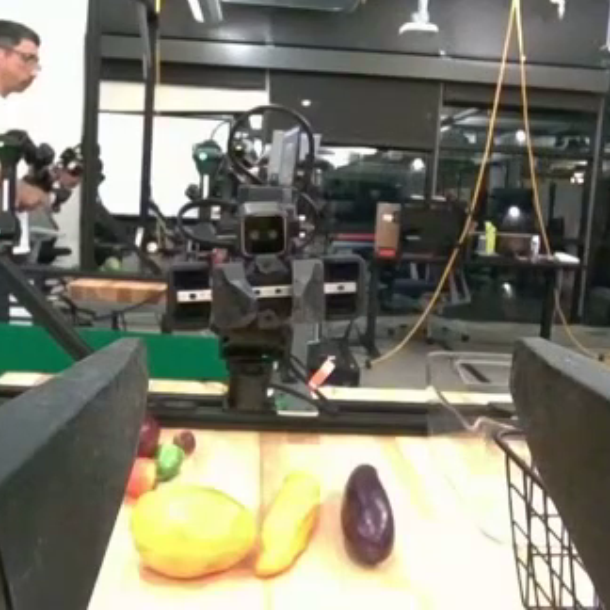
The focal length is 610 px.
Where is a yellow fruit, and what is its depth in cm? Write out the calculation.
Location: (191, 524)
Edges: (132, 530), (255, 530)
Span in pixels = 255 - 132 = 123 px
Real span ≈ 9.0 cm
Depth = focal length × real span / span in pixels = 610 × 9.0 / 123 = 44.6 cm
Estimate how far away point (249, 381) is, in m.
0.738
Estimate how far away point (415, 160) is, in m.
4.620
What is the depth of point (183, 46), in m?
4.563
